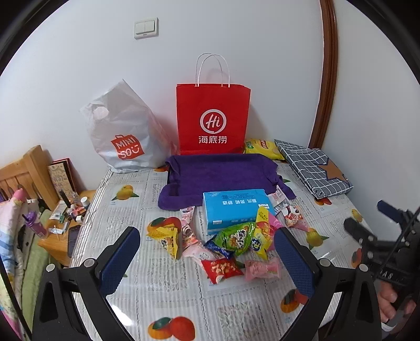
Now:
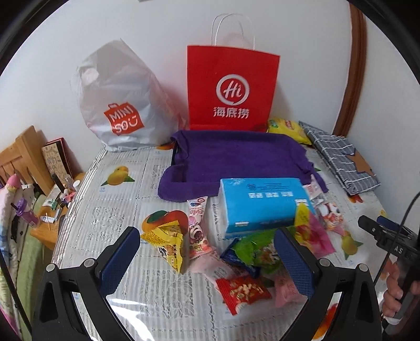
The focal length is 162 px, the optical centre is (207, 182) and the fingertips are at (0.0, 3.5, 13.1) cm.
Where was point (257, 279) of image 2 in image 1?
[231, 260]
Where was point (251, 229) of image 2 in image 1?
[225, 226]
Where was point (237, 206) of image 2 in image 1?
[214, 210]
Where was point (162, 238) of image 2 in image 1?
[164, 232]
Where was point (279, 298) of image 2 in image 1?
[249, 274]
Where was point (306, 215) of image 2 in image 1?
[266, 214]
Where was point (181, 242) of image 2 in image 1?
[176, 234]
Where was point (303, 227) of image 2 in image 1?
[262, 223]
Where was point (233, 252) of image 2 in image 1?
[212, 242]
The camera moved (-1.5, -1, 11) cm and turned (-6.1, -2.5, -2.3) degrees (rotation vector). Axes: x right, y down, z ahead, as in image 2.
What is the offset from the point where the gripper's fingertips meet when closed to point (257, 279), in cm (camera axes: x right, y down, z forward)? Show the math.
Same point in image 1: (231, 260)
Lens distortion: too large to triangulate
Depth: about 18.5 cm
Right of the camera: about 7.0 cm
Down from the camera: about 13.4 cm
From the fingertips = (right, down, depth) - fingertips = (7.0, 13.4, 18.5) - (0.0, 3.5, 13.1) = (7.0, 9.9, 5.4) cm
Would closing now pinch that exact spot? no
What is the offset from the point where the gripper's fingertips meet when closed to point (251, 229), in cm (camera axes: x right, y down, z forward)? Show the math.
Same point in image 1: (225, 226)
Lens distortion: small
Corrected for the turn = (225, 226) rotated by (6.1, 2.5, 2.3) degrees = (230, 209)
Parallax in x = 230 - 251 = -21 px
Pixels from centre = 230 - 207 = 23 px
Depth = (focal length * move right - pixels from centre * move ahead) / parallax = (162 * (-1.5) - 23 * 11) / (-21) = (-243 - 253) / (-21) = -496 / (-21) = 23.6 cm
Right of the camera: about 6.8 cm
Down from the camera: about 7.2 cm
From the fingertips = (right, down, depth) - fingertips = (6.8, 7.2, 23.6) - (0.0, 3.5, 13.1) = (6.8, 3.7, 10.5) cm
Would closing now pinch that exact spot? no
